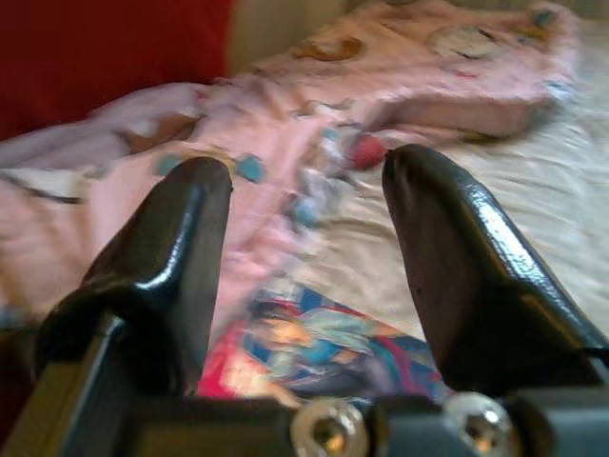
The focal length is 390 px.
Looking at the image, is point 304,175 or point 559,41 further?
point 559,41

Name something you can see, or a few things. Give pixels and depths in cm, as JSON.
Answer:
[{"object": "magazine", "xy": [324, 356], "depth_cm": 34.5}]

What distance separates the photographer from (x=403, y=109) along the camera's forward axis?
0.607 m

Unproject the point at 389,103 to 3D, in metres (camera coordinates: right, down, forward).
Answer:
(0.133, -0.190, 0.587)

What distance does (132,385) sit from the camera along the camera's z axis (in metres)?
0.065

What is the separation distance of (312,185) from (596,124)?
565mm

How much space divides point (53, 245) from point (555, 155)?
70.8 cm

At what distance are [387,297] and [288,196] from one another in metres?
0.167

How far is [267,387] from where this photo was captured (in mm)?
325

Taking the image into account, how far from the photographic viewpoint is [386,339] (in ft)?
1.163

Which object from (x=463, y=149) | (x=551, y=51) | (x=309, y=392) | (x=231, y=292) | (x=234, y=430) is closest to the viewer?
(x=234, y=430)

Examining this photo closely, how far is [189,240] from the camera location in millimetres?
64

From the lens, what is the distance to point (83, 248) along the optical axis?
1.319 feet

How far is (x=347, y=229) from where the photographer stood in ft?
1.587

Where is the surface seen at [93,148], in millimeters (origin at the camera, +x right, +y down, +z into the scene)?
(-286, -108, 522)

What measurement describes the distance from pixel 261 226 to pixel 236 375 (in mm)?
169

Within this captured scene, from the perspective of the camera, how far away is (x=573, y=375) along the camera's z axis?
0.196 feet

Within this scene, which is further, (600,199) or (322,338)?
(600,199)
